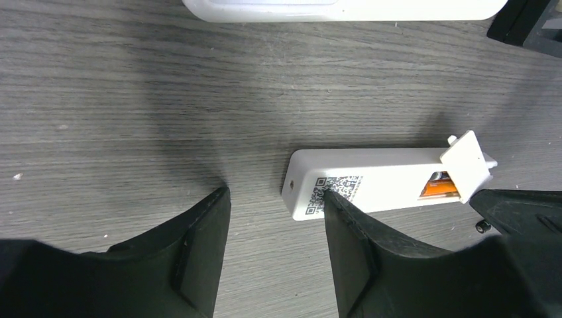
the surface at (375, 80) z distance from camera:
0.14 m.
the surface at (217, 18) distance to camera:
0.08 m.
camera depth of the surface at (350, 187):
0.15 m.
larger camera distance the surface at (267, 237) or the surface at (389, 46):
The surface at (267, 237).
the surface at (337, 50) vs the surface at (130, 46) farther:
The surface at (337, 50).
distance the surface at (389, 46) to the surface at (337, 50):
0.03 m.
